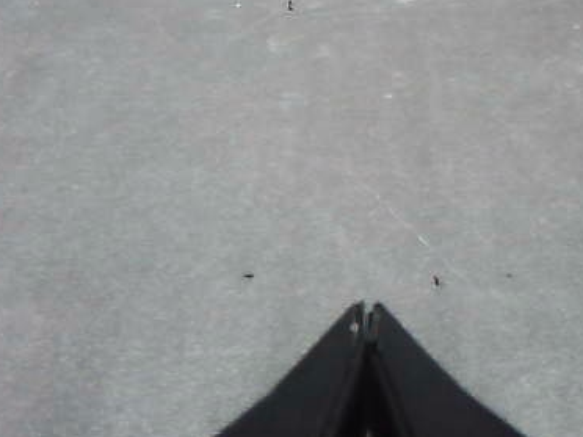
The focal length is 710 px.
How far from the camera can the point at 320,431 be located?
87 millimetres

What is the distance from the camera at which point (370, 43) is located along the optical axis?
1.344ft

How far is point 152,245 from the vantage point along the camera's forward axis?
11.45 inches

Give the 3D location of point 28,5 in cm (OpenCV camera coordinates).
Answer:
(-16.5, -13.5, 46.6)

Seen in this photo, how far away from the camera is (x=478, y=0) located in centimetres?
44.5

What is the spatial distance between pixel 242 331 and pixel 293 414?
0.165 meters

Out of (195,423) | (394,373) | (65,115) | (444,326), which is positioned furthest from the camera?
(65,115)

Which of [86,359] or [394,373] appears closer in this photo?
[394,373]

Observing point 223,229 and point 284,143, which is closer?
point 223,229

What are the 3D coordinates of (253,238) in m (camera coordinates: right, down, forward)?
(-0.015, 0.008, 0.289)

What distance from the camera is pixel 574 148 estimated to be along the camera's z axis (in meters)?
0.322

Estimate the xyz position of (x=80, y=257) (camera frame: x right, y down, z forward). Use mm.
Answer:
(-81, 15, 288)

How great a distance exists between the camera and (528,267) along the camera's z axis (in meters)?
0.268

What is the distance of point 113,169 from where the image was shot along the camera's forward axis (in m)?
0.330

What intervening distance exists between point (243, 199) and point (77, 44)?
0.180 meters

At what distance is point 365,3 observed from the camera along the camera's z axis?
450 millimetres

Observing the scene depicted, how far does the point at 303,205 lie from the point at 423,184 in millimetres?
55

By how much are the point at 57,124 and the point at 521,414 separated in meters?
0.256

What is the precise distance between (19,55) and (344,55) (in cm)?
18.2

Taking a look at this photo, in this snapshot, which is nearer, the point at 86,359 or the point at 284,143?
the point at 86,359

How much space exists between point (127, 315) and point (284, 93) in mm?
158

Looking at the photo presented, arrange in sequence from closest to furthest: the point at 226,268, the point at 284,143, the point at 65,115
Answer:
1. the point at 226,268
2. the point at 284,143
3. the point at 65,115

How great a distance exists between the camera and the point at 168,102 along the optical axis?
37.1 cm
